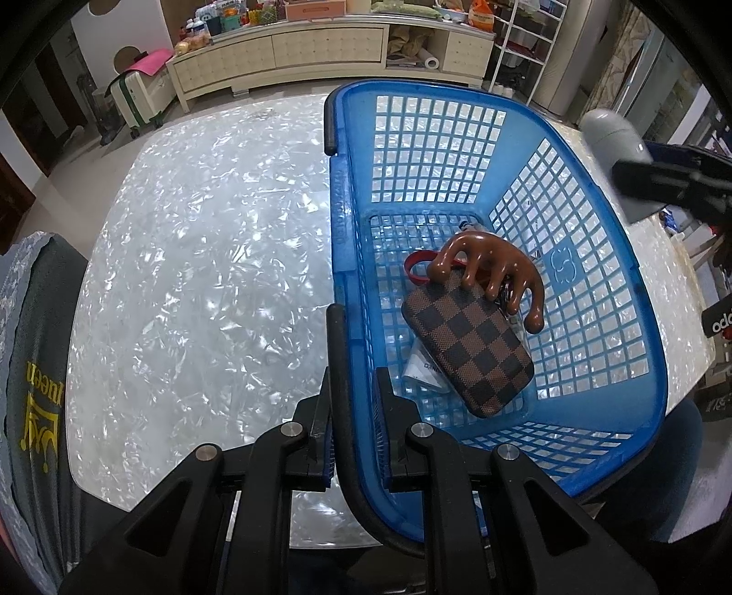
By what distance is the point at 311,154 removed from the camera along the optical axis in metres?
0.315

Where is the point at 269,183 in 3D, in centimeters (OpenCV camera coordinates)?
(-10.8, -14.1, 29.4)

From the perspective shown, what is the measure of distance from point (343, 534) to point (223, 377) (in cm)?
16.6

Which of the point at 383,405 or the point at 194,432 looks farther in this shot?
the point at 194,432

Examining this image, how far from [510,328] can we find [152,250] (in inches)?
14.71

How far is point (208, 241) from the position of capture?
263 mm

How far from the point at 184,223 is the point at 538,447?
0.402 m

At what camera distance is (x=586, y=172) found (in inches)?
5.47

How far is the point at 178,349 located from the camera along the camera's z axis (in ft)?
0.724

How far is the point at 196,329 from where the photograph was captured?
0.750 feet

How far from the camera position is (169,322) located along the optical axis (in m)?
0.229

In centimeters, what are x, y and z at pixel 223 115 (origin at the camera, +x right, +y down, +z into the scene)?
(-24.0, -32.7, 36.2)

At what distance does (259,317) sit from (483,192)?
25.3 centimetres

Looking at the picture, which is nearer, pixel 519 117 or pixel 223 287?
pixel 519 117

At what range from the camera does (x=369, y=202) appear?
265mm

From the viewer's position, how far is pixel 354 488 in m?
0.072

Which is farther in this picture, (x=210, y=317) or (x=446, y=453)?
(x=210, y=317)
